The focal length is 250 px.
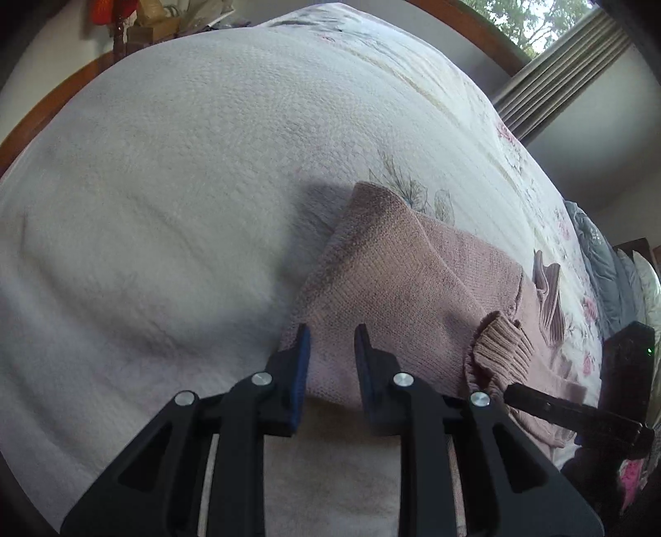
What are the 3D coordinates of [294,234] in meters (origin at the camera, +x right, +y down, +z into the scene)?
(-0.022, -0.021, 0.147)

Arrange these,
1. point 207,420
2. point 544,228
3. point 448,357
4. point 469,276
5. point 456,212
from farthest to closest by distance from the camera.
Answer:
point 544,228 → point 456,212 → point 469,276 → point 448,357 → point 207,420

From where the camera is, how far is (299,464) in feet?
0.375

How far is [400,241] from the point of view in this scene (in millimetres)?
151

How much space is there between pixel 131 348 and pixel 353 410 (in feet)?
0.427

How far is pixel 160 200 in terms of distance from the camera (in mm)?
115

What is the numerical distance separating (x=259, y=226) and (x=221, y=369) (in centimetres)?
8.0

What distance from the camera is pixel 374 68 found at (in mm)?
266

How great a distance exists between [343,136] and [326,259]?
11.0 centimetres

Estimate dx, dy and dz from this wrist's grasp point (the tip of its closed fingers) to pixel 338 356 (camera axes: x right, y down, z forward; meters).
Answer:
(0.003, 0.013, 0.005)

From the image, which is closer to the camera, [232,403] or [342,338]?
[232,403]

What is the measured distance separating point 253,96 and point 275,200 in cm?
9.9

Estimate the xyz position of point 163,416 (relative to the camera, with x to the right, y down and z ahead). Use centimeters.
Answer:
(-5.2, 4.5, 5.6)

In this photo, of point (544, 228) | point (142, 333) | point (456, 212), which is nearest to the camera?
point (142, 333)

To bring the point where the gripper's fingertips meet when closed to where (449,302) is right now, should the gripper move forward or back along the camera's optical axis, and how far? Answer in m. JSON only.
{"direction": "forward", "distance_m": 0.048}

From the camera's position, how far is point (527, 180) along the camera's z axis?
0.572 metres

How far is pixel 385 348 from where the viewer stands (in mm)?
151

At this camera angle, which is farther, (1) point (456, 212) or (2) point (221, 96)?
(1) point (456, 212)

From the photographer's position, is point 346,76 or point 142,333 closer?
point 142,333

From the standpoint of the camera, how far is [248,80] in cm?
15.9

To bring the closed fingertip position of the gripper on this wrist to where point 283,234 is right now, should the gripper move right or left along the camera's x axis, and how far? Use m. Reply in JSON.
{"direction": "left", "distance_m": 0.028}

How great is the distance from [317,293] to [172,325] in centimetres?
7.9

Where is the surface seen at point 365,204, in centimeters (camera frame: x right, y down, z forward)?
(2.0, -4.1, 14.9)

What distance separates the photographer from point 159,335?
0.336 ft

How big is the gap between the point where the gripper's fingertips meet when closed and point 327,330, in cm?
0.6

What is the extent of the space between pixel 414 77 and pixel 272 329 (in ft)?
1.542

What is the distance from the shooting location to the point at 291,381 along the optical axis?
8.0 cm
